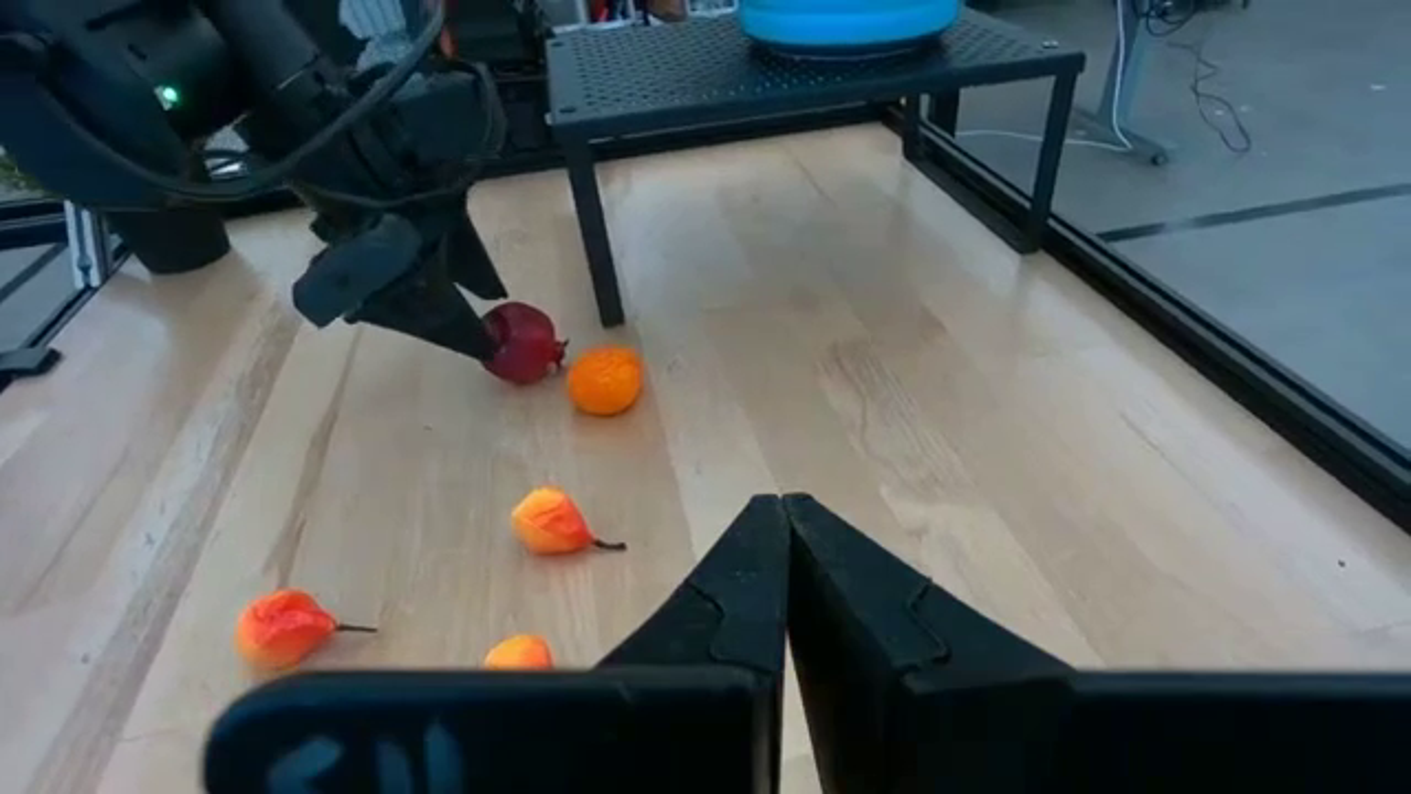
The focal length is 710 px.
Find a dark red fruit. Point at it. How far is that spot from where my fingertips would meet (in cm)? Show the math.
Where the fingertips would meet: pixel (777, 522), depth ≈ 10.9 cm
Dark red fruit: pixel (532, 351), depth ≈ 41.7 cm
Ahead = object depth − fingertip depth = 41.7 − 10.9 = 30.8 cm
Right of the fingertips ≈ -11.3 cm
Down from the fingertips ≈ -4.7 cm
Total distance = √(ahead² + right² + down²) = √(30.8² + (-11.3)² + (-4.7)²) = 33.1 cm
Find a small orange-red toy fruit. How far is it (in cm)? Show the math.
Position in the image: (532, 651)
Edges: (488, 652), (550, 652)
Apparent span = 550 − 488 = 62 px
Actual span ≈ 2.3 cm
Depth = focal length × actual span / apparent span = 710 × 2.3 / 62 = 26.3 cm
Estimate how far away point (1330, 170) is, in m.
2.490
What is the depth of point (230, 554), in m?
0.343
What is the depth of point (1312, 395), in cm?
35.0
